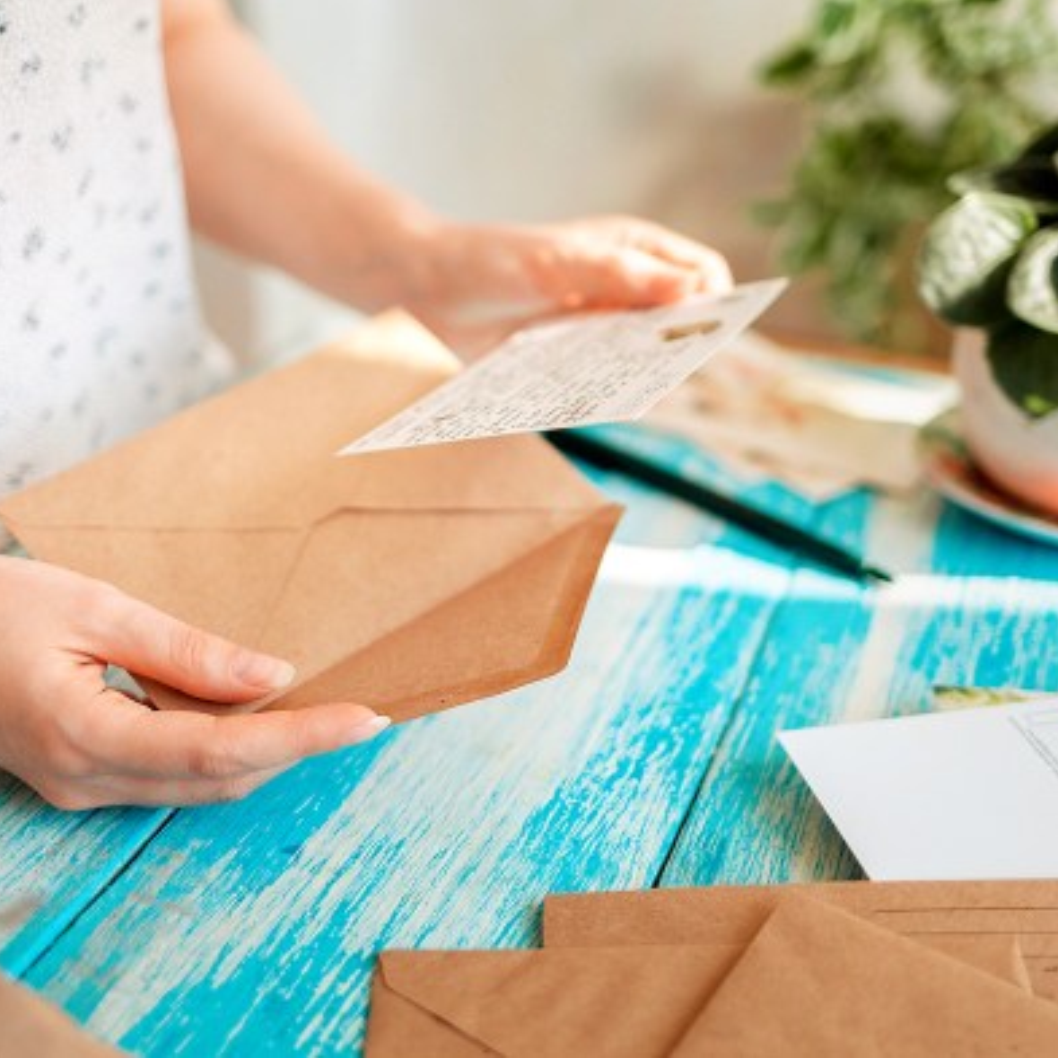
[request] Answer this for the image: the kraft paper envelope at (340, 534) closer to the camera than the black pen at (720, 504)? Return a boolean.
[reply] true
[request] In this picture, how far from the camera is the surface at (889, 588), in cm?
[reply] 66.6 cm
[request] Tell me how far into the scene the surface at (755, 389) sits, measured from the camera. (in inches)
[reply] 32.1 in
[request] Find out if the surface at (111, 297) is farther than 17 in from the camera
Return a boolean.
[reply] true
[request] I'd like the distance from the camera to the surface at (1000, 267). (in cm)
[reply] 65.5 cm
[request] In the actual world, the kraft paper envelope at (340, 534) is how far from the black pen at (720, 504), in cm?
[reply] 16.2 cm
